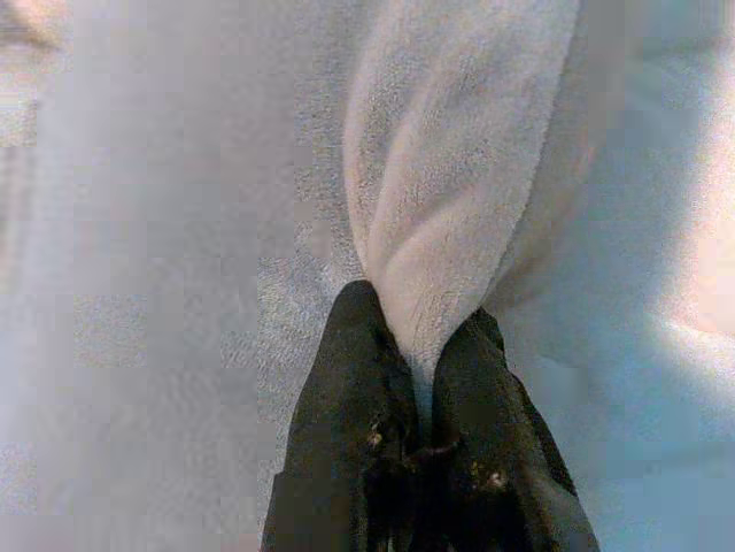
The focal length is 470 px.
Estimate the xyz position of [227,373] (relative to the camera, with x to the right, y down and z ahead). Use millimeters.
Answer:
(-31, 22, 108)

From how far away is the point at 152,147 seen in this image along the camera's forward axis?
0.395 feet

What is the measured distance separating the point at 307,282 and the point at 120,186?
0.200 feet

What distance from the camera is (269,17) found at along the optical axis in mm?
103

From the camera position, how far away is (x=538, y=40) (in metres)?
0.07

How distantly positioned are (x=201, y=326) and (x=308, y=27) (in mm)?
71

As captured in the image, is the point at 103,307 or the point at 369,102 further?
the point at 103,307

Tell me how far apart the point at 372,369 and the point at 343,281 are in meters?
0.04

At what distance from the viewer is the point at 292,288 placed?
0.11m

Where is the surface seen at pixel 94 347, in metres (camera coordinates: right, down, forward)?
(-0.069, 0.019, 0.122)

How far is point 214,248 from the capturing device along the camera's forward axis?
0.368ft

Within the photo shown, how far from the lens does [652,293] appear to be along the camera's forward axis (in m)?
0.12

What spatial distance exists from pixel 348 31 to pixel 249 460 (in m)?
0.09

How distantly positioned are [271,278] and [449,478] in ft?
0.20

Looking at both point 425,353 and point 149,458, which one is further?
point 149,458

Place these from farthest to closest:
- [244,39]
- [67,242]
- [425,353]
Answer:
1. [67,242]
2. [244,39]
3. [425,353]

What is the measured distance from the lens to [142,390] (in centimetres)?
11.5

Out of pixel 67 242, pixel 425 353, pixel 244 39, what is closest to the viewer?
pixel 425 353

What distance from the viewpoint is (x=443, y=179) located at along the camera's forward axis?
0.07 m

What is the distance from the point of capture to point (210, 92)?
0.11 meters

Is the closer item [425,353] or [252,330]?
[425,353]

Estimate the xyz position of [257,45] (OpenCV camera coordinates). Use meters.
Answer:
(-0.023, -0.051, 0.104)
